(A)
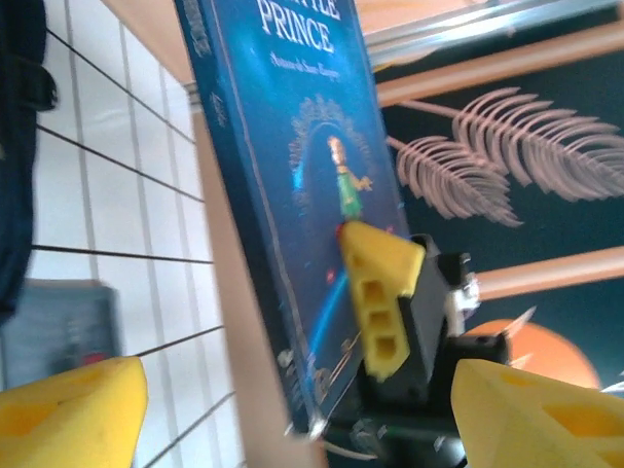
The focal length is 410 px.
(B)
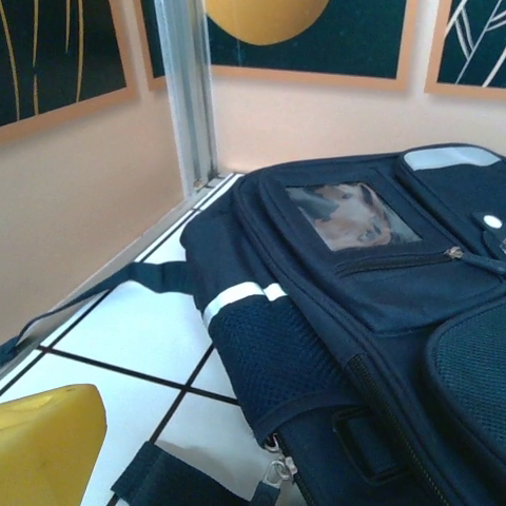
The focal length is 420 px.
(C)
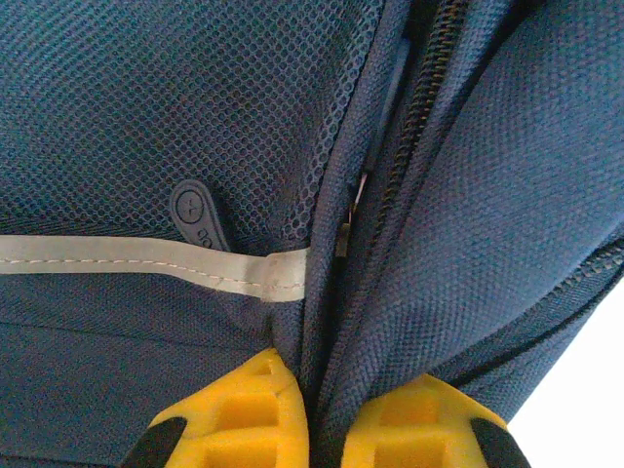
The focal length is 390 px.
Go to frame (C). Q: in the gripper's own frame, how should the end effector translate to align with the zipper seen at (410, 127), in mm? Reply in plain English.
The sideways and vertical offset from the gripper's axis to the zipper seen at (410, 127) is 18mm to the right and 58mm up.
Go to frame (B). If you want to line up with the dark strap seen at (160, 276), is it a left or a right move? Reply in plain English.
Horizontally, the dark strap seen at (160, 276) is offset from the gripper to the left.
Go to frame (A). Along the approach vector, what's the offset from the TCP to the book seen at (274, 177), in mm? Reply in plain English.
Ignoring sideways offset, the book seen at (274, 177) is ahead of the fingertips along the tool axis by 59mm.
